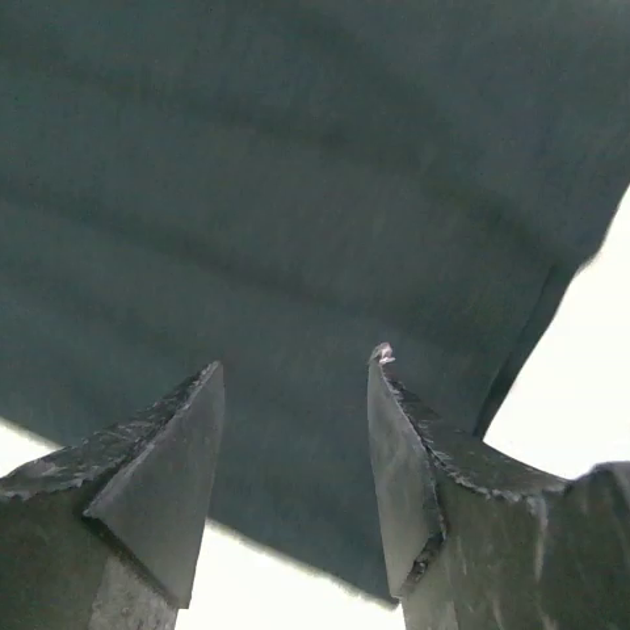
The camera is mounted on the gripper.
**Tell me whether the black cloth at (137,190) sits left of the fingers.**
yes

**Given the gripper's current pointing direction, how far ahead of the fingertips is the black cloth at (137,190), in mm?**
The black cloth at (137,190) is 114 millimetres ahead.

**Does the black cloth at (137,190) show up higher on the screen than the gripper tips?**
Yes.

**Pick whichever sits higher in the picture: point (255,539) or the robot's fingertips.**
In the picture, the robot's fingertips appear higher than point (255,539).

